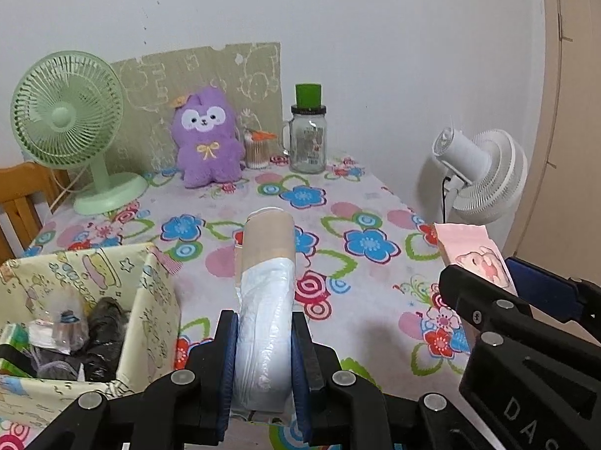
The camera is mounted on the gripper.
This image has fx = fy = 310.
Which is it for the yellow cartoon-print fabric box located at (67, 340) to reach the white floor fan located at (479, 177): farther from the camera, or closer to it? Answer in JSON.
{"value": "farther"}
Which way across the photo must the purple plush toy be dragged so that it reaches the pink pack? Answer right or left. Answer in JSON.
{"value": "right"}
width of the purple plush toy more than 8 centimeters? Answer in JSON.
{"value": true}
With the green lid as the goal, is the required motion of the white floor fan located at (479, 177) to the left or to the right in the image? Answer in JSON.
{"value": "left"}
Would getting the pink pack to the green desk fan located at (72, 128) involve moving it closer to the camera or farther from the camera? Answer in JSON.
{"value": "farther"}
